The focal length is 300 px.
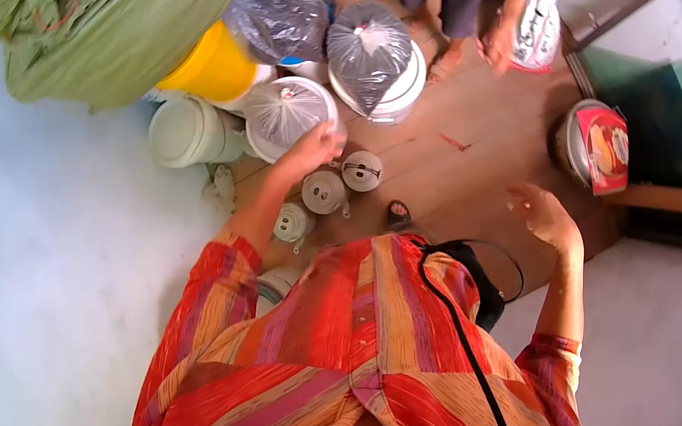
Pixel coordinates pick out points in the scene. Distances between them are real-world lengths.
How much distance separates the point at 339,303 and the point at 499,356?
0.170 metres

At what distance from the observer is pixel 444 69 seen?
1198mm

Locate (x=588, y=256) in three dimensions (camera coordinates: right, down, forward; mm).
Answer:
(1245, 198, 1106)

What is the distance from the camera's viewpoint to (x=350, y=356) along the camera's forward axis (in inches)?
8.69

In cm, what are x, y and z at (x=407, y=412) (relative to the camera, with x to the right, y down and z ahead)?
(4.7, 13.7, 16.8)

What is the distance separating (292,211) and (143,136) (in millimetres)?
772

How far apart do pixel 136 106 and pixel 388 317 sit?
4.195 ft

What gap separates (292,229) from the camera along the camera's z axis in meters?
1.244

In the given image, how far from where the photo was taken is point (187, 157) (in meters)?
1.114

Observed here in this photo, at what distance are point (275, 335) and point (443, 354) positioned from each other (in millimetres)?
142

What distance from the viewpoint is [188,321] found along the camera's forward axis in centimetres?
26.8

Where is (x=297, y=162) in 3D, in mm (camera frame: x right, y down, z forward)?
(-66, -76, 442)

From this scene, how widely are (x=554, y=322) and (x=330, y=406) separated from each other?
334 millimetres

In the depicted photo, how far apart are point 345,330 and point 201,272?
20.8 cm

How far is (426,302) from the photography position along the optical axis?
0.965 ft

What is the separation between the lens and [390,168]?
1275 mm

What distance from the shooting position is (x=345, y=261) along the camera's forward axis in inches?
17.64

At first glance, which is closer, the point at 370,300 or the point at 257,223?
the point at 370,300

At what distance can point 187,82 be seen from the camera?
30.32 inches
